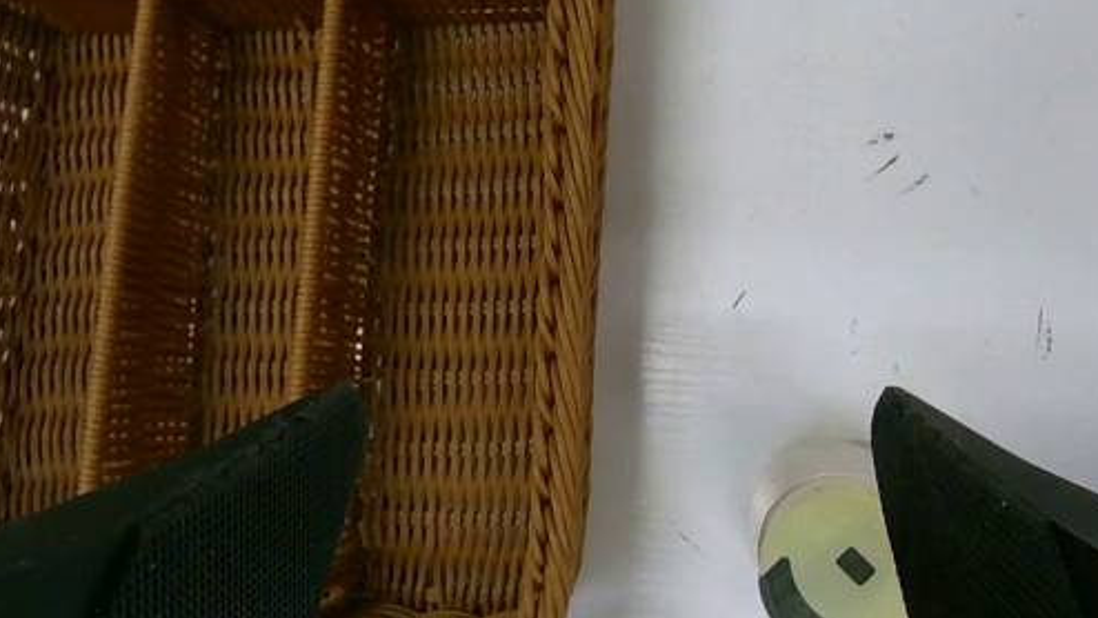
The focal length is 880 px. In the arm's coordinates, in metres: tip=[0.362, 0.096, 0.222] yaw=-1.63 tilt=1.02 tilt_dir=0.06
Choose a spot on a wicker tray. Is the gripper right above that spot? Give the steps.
Wicker tray: pixel (265, 32)
Going straight down, the gripper lands at: (734, 408)
Error right in the image ≈ -0.211 m
Error up in the image ≈ 0.170 m
Image right, in the arm's axes = (cos(yaw), sin(yaw)) = (cos(-1.63), sin(-1.63)) = (-0.059, -0.998)
Image up, in the arm's axes = (-sin(yaw), cos(yaw)) = (0.998, -0.059)
Move = error right · image right + error up · image up = -0.211 · (-0.059, -0.998) + 0.170 · (0.998, -0.059) = (0.182, 0.201) m
Goal = tip + move = (0.362, 0.096) + (0.182, 0.201) = (0.544, 0.297) m
Length of the move = √(0.182² + 0.201²) = 0.271 m
Lined up (within 0.02 m)? 0.271 ≥ 0.02, so no
